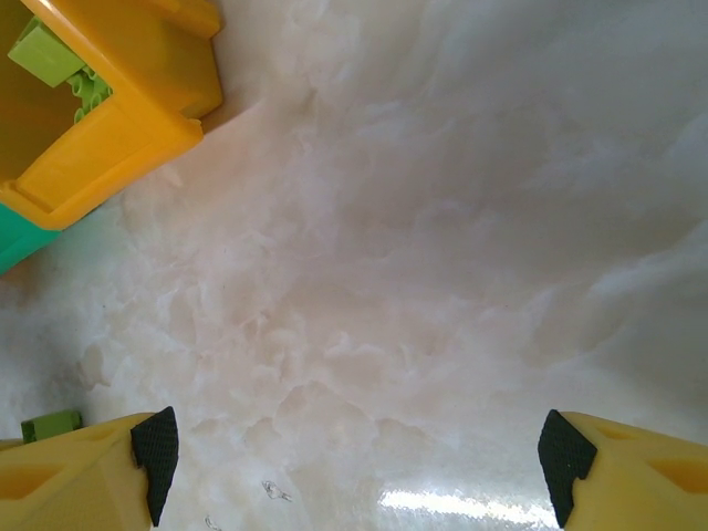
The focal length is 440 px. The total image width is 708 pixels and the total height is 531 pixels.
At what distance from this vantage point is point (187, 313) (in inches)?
8.15

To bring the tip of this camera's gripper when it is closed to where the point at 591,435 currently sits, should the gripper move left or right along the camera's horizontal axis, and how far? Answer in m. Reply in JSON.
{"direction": "right", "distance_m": 0.042}

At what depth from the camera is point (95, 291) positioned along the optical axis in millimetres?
259

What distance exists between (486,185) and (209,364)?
0.145 m

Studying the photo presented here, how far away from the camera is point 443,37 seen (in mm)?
127

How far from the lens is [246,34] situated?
0.174 m

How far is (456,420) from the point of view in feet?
0.431

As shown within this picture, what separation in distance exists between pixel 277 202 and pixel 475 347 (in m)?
0.092

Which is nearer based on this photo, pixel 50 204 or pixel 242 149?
pixel 242 149

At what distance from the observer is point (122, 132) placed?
160mm

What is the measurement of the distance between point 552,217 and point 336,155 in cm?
7.4

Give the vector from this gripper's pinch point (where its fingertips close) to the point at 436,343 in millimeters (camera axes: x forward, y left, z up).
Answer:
(41, -25, 13)

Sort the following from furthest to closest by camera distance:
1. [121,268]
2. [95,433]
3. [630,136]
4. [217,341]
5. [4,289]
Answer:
[4,289] > [121,268] > [217,341] > [630,136] > [95,433]

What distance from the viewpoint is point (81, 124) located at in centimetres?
16.3

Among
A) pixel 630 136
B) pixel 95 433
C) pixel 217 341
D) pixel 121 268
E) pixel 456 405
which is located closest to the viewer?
pixel 95 433

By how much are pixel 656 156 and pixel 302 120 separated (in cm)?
11.1

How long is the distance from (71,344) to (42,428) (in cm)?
5.3

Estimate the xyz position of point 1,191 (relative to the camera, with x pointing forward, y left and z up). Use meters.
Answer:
(0.197, 0.161, 0.036)

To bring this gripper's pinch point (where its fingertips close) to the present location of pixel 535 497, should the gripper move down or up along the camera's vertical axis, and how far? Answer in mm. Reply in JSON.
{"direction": "down", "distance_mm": 27}

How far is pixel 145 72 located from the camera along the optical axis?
143 millimetres

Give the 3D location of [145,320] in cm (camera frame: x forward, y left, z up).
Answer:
(22.9, 11.0, -2.6)

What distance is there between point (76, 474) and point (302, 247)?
10.8cm

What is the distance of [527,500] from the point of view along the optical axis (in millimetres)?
120

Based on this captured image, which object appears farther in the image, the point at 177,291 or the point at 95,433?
the point at 177,291

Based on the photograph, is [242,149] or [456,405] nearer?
[456,405]

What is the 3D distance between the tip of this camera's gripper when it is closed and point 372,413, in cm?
5.8

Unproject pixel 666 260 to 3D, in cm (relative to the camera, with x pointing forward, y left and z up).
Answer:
(9.9, -7.2, 0.2)
